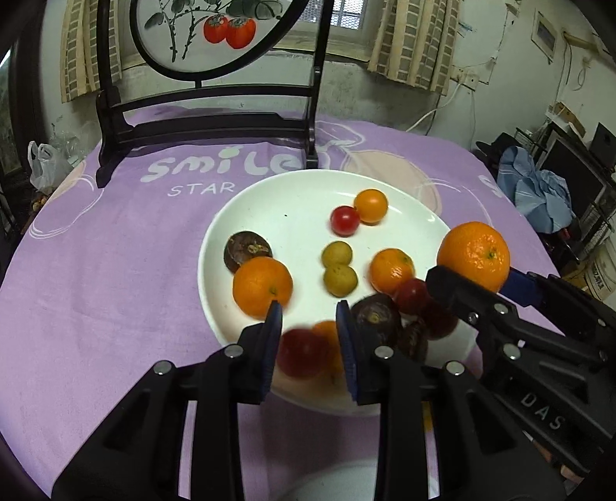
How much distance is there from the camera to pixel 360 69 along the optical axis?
730 mm

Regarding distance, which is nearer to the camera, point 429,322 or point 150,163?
point 429,322

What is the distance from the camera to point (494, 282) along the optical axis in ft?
0.311

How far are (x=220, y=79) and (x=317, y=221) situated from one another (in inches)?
33.38

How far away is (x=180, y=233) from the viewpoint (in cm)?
22.0

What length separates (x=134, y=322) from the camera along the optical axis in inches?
6.17

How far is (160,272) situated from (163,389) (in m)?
0.164

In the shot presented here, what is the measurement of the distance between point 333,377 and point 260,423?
62 millimetres

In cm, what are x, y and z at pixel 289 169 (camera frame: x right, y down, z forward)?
(-2.5, -11.1, 31.5)

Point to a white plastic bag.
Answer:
(48, 164)

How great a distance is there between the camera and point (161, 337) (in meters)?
0.156

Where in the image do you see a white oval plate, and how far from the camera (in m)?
(292,216), 0.256 m

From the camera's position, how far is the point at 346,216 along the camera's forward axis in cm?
23.2

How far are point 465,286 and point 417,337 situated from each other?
0.193 feet

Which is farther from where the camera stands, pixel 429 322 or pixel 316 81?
pixel 316 81

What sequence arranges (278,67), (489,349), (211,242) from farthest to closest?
(278,67)
(211,242)
(489,349)

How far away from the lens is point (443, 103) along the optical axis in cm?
81.1

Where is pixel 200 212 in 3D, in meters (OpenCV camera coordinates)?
(-0.116, -0.041, 0.239)

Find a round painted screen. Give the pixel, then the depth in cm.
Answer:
(207, 115), 30.1 cm

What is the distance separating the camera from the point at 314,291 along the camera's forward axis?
202 mm

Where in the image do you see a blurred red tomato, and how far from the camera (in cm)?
(303, 353), 12.5 cm
